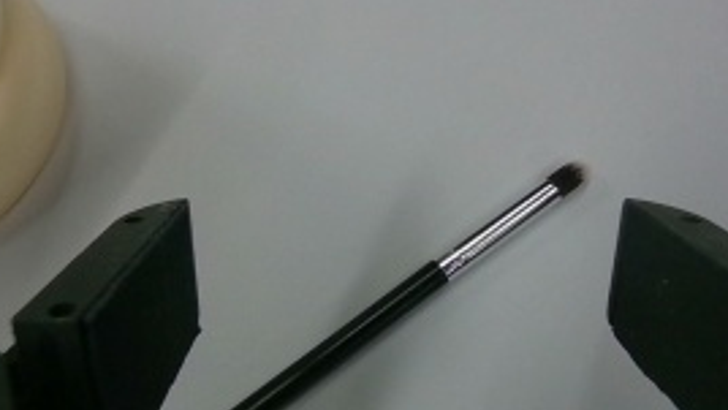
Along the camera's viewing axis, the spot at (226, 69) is 0.186 m out.
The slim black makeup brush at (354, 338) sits 0.156 m from the camera.
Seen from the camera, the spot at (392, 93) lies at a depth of 0.180 m.
